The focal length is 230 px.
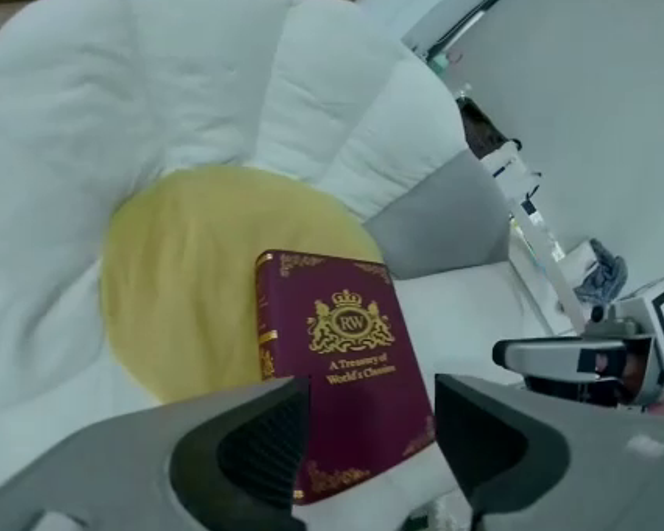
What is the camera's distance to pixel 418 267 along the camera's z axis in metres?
0.42

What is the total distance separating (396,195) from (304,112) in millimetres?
231

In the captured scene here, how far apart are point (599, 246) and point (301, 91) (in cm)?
128.9

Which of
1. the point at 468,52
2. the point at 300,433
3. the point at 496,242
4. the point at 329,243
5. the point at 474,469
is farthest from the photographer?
the point at 468,52

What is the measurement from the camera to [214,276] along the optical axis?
23.1 centimetres

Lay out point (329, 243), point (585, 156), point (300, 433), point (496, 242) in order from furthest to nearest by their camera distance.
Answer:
point (585, 156), point (496, 242), point (329, 243), point (300, 433)

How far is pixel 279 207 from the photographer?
1.083ft

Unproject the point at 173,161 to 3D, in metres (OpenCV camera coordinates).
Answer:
(-0.211, -0.133, 0.278)

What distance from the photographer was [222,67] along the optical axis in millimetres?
268

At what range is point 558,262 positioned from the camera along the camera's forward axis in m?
0.78

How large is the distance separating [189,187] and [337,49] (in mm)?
338

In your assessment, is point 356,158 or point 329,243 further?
point 356,158

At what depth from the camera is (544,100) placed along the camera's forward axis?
0.65 metres

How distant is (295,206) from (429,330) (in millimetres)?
277

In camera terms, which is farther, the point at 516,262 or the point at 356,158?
the point at 516,262

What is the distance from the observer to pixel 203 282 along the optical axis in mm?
222

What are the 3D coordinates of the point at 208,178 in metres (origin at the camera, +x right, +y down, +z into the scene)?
(-0.166, -0.113, 0.295)

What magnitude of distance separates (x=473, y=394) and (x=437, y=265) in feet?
1.27

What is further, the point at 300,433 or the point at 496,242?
the point at 496,242

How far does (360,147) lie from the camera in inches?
16.45

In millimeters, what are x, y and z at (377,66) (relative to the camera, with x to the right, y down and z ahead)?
(71, -386, 367)

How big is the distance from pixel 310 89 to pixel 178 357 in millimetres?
417

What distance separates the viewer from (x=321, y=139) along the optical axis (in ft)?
1.31
